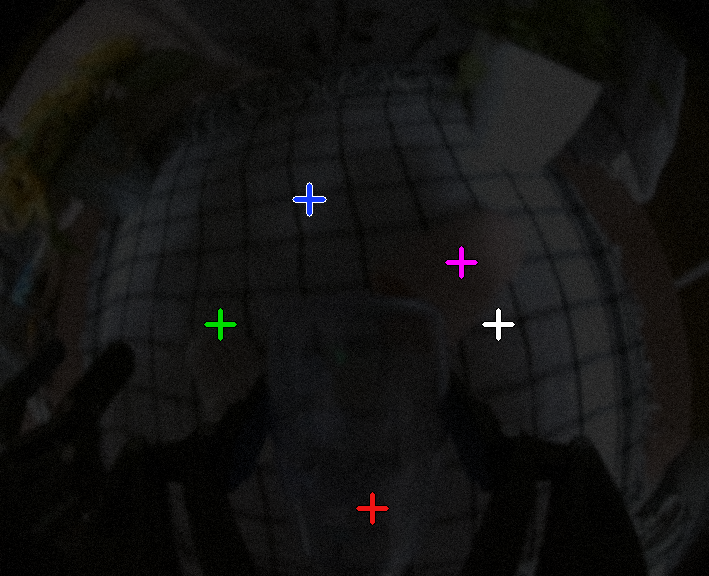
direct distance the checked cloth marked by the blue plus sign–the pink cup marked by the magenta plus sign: 17cm
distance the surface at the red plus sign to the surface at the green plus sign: 20cm
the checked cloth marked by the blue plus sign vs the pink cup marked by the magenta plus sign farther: the checked cloth
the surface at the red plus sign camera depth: 9cm
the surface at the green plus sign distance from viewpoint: 23cm
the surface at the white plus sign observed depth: 21cm
